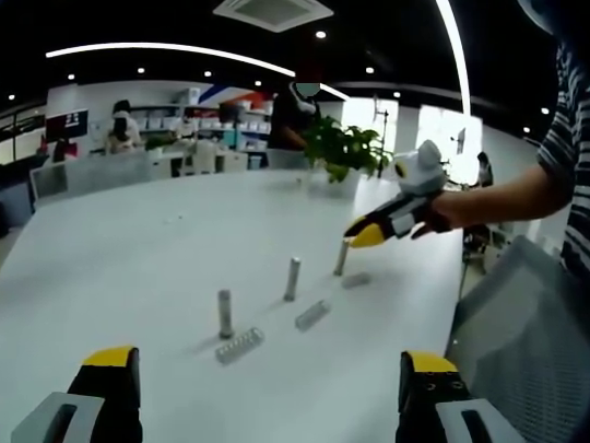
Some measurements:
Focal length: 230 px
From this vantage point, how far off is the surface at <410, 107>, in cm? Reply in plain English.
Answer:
Judging by eye, the surface at <410, 107> is 402.0cm from the camera.
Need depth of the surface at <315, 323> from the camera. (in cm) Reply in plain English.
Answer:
From where the picture was taken, the surface at <315, 323> is about 25.1cm away.
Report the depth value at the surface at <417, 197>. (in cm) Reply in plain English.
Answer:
From where the picture was taken, the surface at <417, 197> is about 31.4cm away.
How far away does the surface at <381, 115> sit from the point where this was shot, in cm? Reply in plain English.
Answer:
The distance from the camera to the surface at <381, 115> is 227.8cm.
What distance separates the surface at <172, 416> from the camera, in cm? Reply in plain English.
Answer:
Judging by eye, the surface at <172, 416> is 11.3cm from the camera.
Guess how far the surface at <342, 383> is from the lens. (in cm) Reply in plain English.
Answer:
Judging by eye, the surface at <342, 383> is 17.3cm from the camera.
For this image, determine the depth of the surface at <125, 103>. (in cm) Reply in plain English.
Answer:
Seen from the camera, the surface at <125, 103> lies at a depth of 187.3cm.
